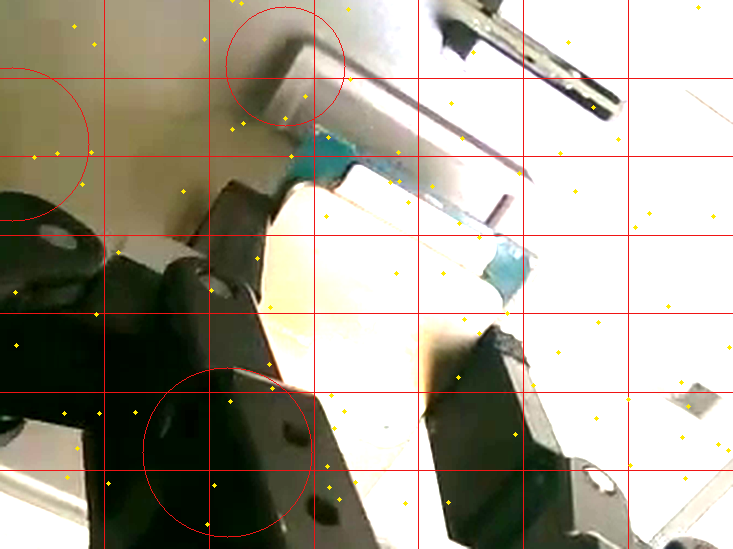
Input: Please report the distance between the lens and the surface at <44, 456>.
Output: approximately 22 centimetres
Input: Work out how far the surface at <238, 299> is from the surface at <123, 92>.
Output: approximately 9 centimetres
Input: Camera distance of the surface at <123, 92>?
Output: approximately 18 centimetres
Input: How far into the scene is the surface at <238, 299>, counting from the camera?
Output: approximately 11 centimetres
